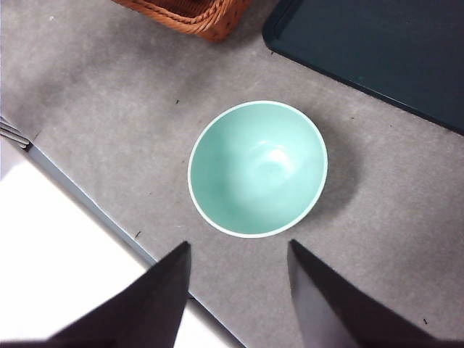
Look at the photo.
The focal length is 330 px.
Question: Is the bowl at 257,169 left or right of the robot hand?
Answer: Right

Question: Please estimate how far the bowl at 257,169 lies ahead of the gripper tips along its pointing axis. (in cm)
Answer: About 20 centimeters

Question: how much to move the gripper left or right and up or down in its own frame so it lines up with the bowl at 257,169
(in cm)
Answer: Right: 2 centimeters, then down: 4 centimeters

